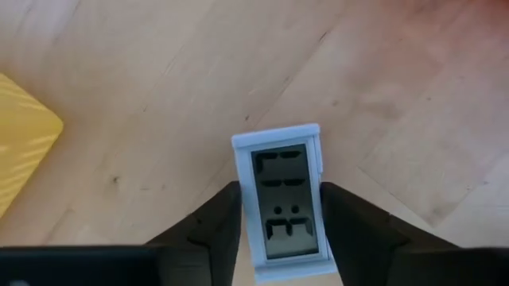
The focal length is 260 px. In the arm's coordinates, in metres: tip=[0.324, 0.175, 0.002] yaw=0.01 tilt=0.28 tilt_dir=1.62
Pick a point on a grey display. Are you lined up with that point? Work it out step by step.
Grey display: at (287, 202)
Going straight down, the gripper lands at: (280, 191)
Gap right in the image ~ 0.003 m
Gap up in the image ~ -0.004 m
Image right, in the arm's axes = (cos(yaw), sin(yaw)) = (cos(0.01), sin(0.01)) = (1.000, 0.010)
Image up, in the arm's axes = (-sin(yaw), cos(yaw)) = (-0.010, 1.000)
Move = gap right * image right + gap up * image up = 0.003 * (1.000, 0.010) + (-0.004) * (-0.010, 1.000) = (0.003, -0.004) m
New position = tip + move = (0.324, 0.175) + (0.003, -0.004) = (0.327, 0.171) m
Length of the move = sqrt(0.003**2 + (-0.004)**2) = 0.005 m
Lined up (within 0.02 m)? 0.005 < 0.02, so yes
